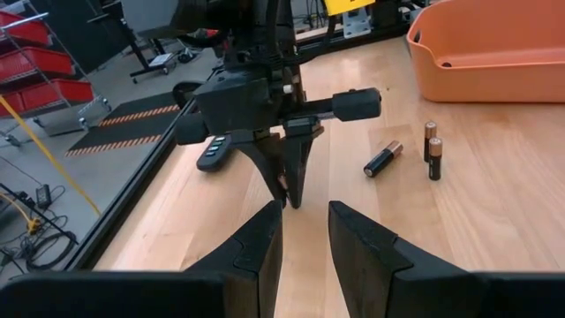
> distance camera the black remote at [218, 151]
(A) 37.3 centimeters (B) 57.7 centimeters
A
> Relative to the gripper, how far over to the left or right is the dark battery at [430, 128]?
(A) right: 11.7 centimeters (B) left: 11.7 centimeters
A
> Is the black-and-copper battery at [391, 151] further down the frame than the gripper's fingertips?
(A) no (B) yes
A
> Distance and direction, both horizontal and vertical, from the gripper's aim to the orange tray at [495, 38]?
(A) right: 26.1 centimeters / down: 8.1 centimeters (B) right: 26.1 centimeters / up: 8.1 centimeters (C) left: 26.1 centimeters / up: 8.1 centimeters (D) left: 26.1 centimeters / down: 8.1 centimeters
B
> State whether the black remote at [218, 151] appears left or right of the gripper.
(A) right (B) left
B
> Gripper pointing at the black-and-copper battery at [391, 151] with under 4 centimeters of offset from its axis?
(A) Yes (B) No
B
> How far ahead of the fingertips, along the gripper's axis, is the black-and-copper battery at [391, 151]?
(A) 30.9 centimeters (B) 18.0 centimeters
B
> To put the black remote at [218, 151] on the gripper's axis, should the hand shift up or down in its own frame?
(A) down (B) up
A
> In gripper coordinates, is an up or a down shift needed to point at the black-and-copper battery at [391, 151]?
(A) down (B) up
A
